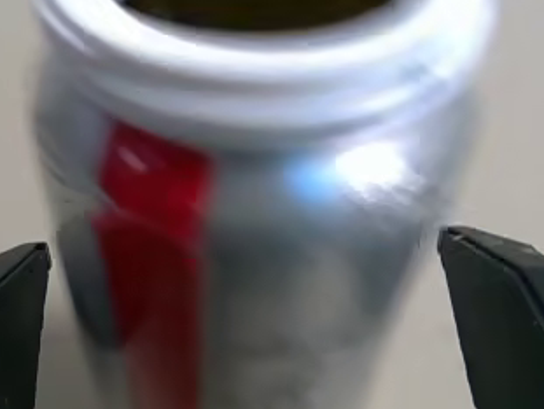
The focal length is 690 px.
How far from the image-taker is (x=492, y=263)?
10.9cm

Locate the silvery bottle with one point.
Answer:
[249,161]

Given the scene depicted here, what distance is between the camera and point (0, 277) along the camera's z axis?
0.332 feet

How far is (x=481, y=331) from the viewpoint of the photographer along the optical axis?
0.364 ft

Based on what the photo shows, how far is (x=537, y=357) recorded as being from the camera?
0.307ft
